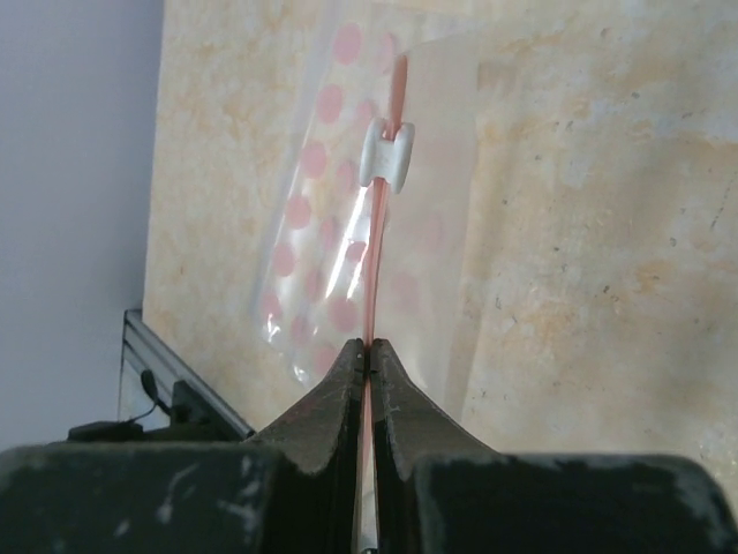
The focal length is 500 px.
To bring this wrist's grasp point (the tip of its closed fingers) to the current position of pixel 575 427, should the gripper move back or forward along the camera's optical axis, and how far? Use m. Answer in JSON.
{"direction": "forward", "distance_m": 0.067}

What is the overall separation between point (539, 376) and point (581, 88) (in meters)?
0.130

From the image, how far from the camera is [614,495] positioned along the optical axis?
32 mm

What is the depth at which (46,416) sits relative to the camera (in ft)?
2.198

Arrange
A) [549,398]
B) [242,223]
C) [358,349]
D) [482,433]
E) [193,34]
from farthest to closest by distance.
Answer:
[193,34] > [242,223] > [482,433] > [549,398] > [358,349]

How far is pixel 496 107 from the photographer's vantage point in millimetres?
245

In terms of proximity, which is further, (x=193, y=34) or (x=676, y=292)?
(x=193, y=34)

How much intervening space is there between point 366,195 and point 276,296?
13.2 cm

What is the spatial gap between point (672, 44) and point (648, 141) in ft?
0.119

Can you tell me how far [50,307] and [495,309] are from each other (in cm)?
61.2

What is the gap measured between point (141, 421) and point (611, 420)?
24.02 inches

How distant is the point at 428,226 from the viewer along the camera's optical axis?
279 millimetres

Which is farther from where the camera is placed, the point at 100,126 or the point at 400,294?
the point at 100,126

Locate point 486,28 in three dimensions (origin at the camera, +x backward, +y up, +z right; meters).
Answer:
(-0.250, 0.126, 0.059)

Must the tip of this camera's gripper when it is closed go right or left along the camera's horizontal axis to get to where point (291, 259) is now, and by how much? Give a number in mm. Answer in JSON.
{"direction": "left", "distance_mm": 59}

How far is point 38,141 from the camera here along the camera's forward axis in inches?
23.18

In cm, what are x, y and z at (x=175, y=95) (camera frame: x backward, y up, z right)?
(-56.0, 20.2, -21.5)

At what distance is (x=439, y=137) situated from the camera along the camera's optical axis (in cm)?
27.2

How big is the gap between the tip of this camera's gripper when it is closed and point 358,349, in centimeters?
1.6

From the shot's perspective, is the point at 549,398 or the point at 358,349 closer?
the point at 358,349

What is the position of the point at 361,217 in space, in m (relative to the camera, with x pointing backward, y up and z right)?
(-0.319, 0.038, -0.004)

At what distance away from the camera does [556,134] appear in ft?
0.727

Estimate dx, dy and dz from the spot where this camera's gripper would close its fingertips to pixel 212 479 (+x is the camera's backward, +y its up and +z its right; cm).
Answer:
(11.6, 0.8, -1.1)

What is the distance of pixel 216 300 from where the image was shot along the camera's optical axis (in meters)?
0.488

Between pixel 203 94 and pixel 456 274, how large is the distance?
0.369 metres

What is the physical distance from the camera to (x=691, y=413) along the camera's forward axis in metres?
0.181

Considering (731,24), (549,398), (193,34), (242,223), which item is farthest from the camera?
(193,34)
